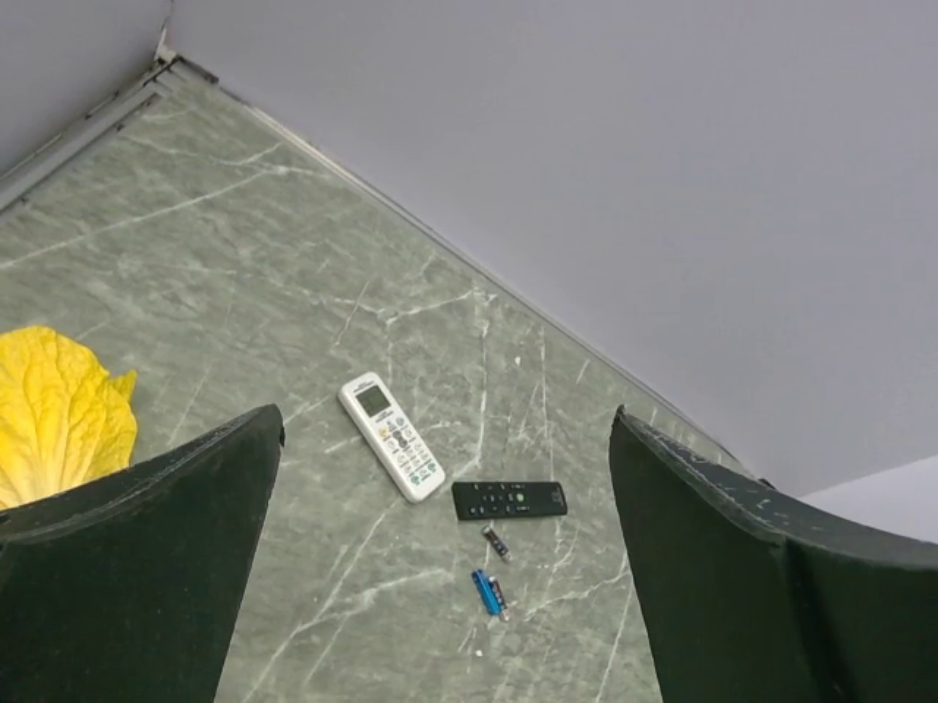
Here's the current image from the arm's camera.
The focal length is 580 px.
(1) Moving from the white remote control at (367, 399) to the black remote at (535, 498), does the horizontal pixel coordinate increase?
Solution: yes
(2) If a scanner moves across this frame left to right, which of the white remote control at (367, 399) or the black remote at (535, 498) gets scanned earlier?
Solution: the white remote control
